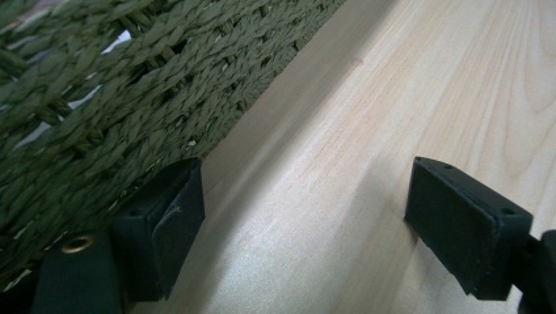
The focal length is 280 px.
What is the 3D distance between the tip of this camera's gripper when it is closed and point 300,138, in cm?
1.5

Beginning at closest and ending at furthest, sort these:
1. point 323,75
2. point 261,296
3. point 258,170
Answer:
point 261,296 < point 258,170 < point 323,75

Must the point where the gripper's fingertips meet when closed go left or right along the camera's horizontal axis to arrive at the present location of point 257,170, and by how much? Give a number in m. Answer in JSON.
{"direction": "left", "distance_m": 0.018}

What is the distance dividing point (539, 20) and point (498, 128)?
0.091 meters

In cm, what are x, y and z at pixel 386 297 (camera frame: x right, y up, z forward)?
(3.4, -4.4, 8.8)

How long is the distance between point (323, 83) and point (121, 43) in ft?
0.298

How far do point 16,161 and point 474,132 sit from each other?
148 millimetres

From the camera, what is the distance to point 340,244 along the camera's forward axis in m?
0.096

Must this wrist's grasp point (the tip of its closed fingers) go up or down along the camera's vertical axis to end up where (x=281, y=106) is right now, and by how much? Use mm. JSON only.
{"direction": "up", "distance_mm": 29}

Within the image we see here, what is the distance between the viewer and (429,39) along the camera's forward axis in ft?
0.490

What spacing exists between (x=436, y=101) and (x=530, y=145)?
4.0 centimetres

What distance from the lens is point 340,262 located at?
0.093 m

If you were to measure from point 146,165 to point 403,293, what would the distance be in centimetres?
8.7

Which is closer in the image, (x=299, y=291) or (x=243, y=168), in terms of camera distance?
(x=299, y=291)

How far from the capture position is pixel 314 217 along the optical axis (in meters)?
0.101

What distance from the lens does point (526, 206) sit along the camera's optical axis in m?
0.103

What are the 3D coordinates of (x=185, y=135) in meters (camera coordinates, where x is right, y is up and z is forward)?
(-0.028, 0.006, 0.086)

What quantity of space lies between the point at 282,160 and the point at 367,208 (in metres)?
0.037

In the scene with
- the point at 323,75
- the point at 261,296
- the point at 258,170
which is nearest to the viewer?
the point at 261,296

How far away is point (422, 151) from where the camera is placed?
0.376ft

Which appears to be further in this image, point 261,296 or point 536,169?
point 536,169

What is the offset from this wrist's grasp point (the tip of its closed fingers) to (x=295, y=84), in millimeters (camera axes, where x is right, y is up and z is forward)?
(-2, 40, 20)

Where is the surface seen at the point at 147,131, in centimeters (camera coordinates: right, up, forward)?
(-3.5, 0.7, 7.7)

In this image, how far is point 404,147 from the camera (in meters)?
0.116

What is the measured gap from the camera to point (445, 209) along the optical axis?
73 mm

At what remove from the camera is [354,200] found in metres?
0.104

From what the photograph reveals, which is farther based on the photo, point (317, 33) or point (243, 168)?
point (317, 33)
